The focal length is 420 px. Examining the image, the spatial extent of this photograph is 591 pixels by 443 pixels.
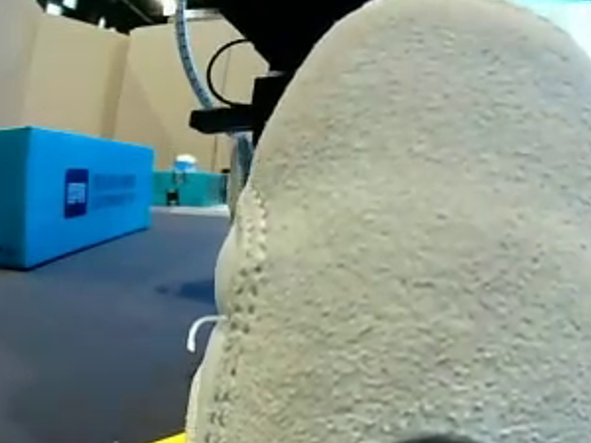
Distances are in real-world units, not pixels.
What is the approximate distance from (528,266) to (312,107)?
0.036 metres

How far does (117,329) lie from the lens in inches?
9.72

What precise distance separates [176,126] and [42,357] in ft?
8.323

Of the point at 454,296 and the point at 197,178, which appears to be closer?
the point at 454,296

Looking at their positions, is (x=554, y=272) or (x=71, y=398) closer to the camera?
(x=554, y=272)

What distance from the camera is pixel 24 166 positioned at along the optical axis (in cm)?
34.8

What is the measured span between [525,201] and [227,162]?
2507 mm

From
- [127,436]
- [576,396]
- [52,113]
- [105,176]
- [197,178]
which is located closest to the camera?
[576,396]

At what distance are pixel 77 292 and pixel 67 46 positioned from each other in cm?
261.4

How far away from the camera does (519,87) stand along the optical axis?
50mm

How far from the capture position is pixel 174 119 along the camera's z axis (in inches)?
100.65

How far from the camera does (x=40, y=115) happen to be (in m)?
2.130

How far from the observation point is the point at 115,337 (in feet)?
0.763

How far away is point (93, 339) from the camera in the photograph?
0.226m

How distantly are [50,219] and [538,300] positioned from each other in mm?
466

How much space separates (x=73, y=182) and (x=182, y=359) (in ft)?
1.089

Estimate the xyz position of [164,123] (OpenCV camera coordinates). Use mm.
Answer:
(-860, -647, 2573)

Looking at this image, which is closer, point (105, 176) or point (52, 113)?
point (105, 176)

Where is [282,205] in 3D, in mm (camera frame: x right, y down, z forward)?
(-2, -2, 56)

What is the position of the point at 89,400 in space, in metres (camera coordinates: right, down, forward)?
(-0.096, 0.075, 0.160)

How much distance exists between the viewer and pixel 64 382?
0.559 feet

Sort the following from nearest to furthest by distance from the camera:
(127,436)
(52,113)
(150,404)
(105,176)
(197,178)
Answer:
1. (127,436)
2. (150,404)
3. (105,176)
4. (197,178)
5. (52,113)

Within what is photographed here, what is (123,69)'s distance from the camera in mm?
2677
